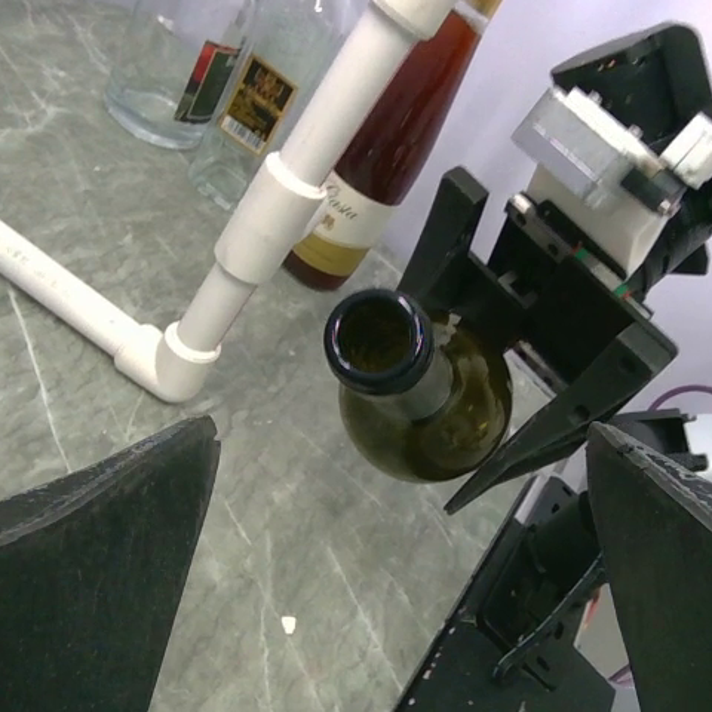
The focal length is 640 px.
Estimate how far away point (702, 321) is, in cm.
67.2
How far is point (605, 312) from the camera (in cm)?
26.8
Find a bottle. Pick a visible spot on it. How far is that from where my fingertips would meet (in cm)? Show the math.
Where the fingertips would meet: pixel (399, 435), depth ≈ 14.9 cm
Bottle: pixel (424, 377), depth ≈ 17.2 cm
Ahead = object depth − fingertip depth = 17.2 − 14.9 = 2.3 cm
Right of the fingertips ≈ 0.6 cm
Down from the fingertips ≈ -1.3 cm
Straight-line distance = √(ahead² + right² + down²) = √(2.3² + 0.6² + (-1.3)²) = 2.7 cm
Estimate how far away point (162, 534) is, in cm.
11.9
